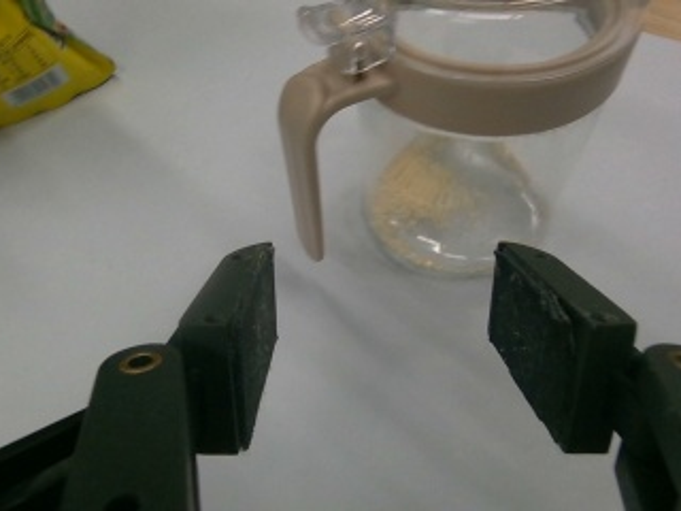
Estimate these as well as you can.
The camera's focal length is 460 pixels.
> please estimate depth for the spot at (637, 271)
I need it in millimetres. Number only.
175
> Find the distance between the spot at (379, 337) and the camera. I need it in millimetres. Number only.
172
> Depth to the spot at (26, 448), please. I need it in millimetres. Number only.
62
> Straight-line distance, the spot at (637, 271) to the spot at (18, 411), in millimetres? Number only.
238
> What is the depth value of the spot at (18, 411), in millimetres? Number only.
171
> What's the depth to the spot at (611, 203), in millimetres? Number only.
194
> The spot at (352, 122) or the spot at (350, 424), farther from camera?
spot at (352, 122)
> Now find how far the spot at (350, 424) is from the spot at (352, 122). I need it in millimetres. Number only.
150
